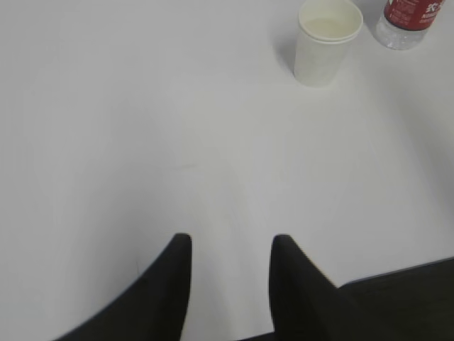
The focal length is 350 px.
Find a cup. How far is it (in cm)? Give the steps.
Location: (330, 23)
Opposite edges: (297, 40), (350, 45)
Span in the image = sqrt((350 - 297)**2 + (45 - 40)**2) = 53 px
Real span ~ 5.6 cm
Depth = focal length * real span / span in the image = 350 * 5.6 / 53 = 37.0 cm
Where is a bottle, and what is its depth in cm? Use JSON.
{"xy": [406, 20], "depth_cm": 42.8}
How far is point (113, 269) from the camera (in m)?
0.33
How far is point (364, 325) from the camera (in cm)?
7.1
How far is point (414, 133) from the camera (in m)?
0.40
